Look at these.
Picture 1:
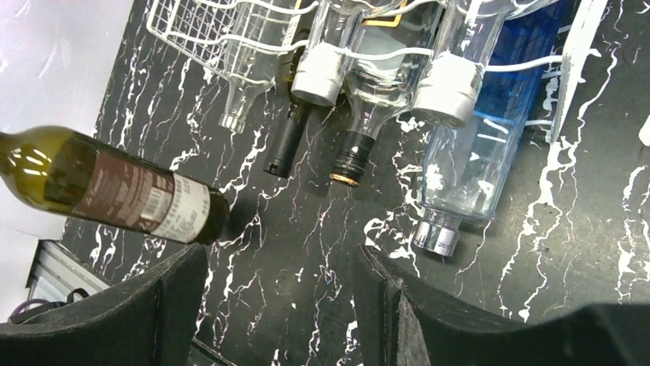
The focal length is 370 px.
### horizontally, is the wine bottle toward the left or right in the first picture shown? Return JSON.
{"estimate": "left"}

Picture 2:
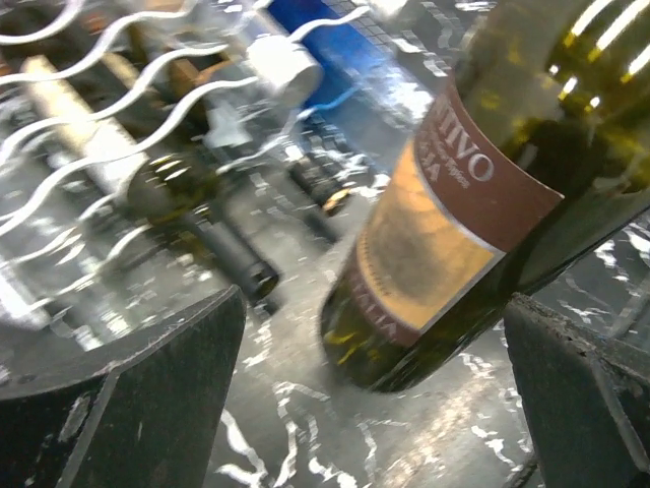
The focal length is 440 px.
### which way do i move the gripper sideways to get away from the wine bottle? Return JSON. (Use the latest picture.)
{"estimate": "left"}

